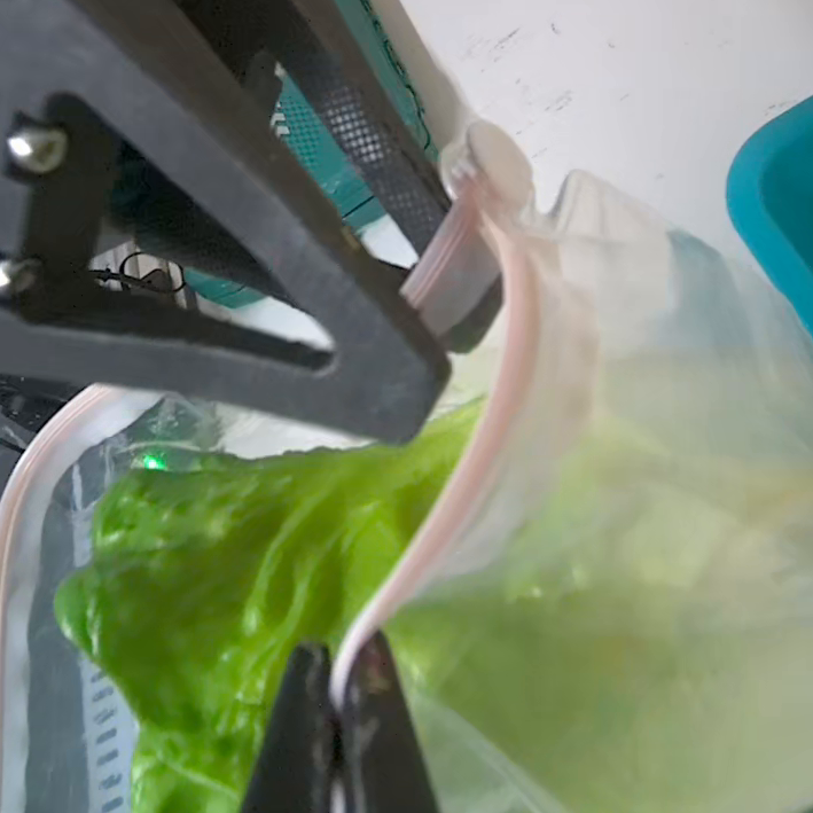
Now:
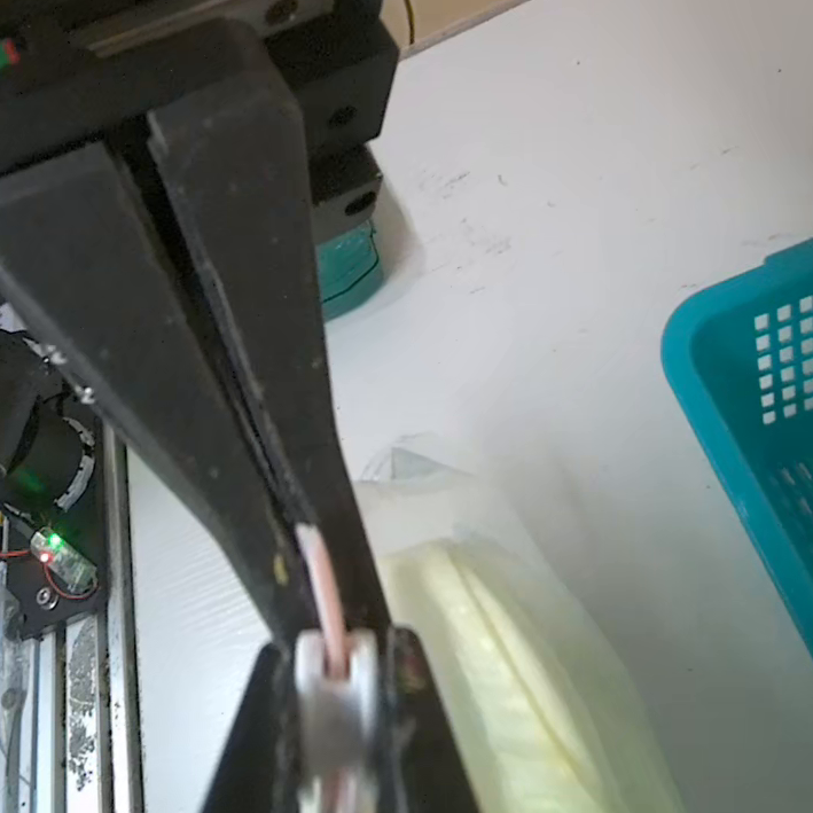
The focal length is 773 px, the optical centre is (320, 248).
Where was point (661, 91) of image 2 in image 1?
out of view
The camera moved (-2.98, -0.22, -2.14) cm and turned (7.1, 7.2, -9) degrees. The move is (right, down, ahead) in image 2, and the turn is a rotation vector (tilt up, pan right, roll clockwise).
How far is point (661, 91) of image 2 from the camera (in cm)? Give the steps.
In image 1: out of view, so can't triangulate
Estimated depth ≈ 55.7 cm
